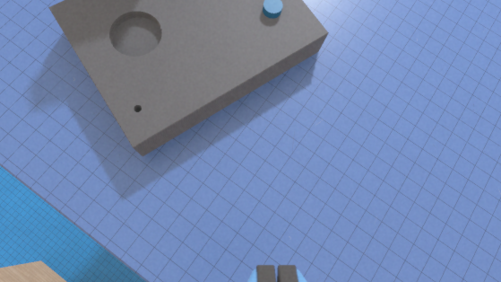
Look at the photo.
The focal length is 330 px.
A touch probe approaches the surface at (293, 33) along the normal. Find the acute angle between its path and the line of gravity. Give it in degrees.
0°

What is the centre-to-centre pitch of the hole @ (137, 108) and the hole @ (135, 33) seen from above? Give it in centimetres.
7.0 cm

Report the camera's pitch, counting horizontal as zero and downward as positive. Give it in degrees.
74°

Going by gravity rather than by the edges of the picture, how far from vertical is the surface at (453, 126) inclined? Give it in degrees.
90°

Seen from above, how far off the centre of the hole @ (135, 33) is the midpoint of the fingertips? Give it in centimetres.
20.5 cm

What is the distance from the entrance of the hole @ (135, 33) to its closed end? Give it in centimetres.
0.9 cm

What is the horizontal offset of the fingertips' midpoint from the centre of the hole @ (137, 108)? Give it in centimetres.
14.2 cm

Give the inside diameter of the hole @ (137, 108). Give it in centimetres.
0.6 cm

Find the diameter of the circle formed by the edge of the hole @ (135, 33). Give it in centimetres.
4.5 cm

